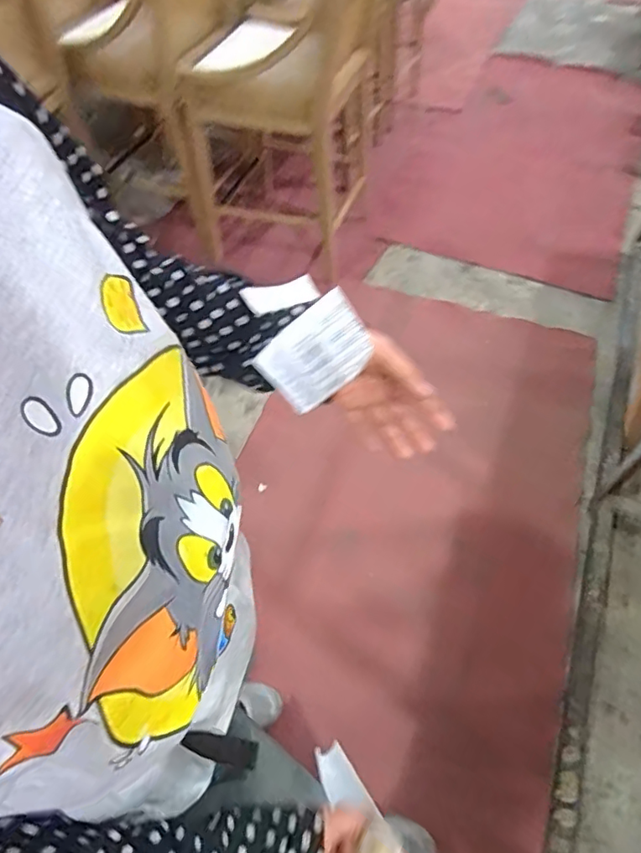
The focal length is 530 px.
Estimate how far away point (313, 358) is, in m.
0.477
